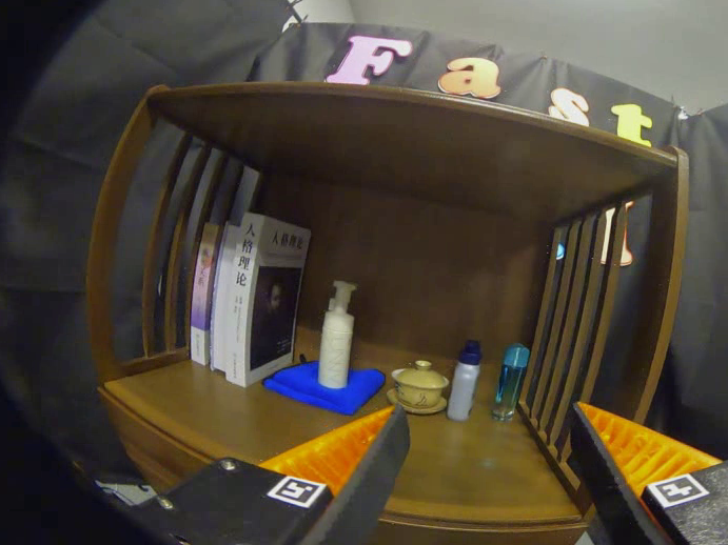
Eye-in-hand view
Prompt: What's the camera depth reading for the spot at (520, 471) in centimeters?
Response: 28.6

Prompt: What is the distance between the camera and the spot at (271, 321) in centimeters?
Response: 51.6

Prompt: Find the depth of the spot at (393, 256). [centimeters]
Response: 56.7

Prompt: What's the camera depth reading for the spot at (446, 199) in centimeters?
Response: 51.6

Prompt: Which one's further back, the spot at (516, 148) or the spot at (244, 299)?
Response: spot at (244, 299)

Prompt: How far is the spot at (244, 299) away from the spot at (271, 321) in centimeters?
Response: 8.7

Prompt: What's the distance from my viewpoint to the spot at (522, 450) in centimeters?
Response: 33.4

